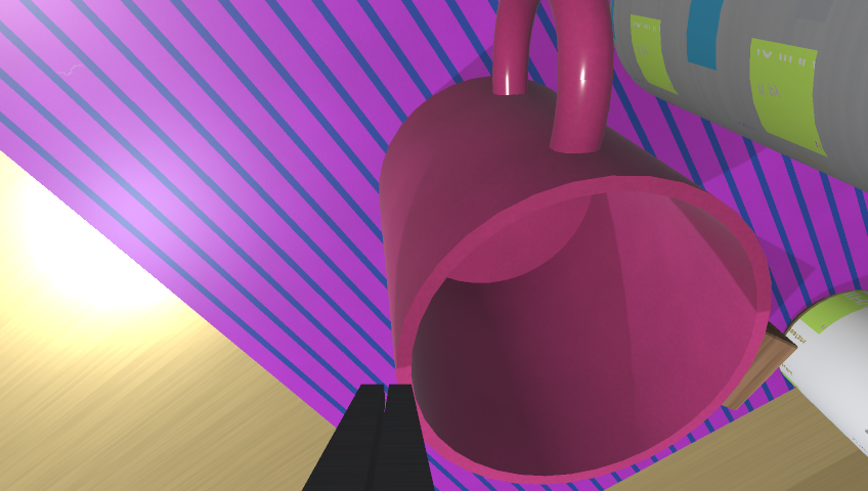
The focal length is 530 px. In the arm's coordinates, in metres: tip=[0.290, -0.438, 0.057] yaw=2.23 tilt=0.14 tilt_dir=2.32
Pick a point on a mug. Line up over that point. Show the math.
Mug: pixel (565, 285)
Going straight down, the gripper lands at: (373, 194)
Error right in the picture ≈ 0.065 m
Error up in the picture ≈ -0.029 m
Picture right, in the arm's axes = (cos(yaw), sin(yaw)) = (cos(2.23), sin(2.23)) = (-0.612, 0.790)
Picture up, in the arm's axes = (-sin(yaw), cos(yaw)) = (-0.790, -0.612)
Move = error right × picture right + error up × picture up = 0.065 × (-0.612, 0.790) + (-0.029) × (-0.790, -0.612) = (-0.017, 0.069) m
Target = tip + move = (0.290, -0.438) + (-0.017, 0.069) = (0.273, -0.369) m
Length of the move = √((-0.017)² + 0.069²) = 0.071 m
Lined up already (within 0.02 m)? 0.071 ≥ 0.02, so no
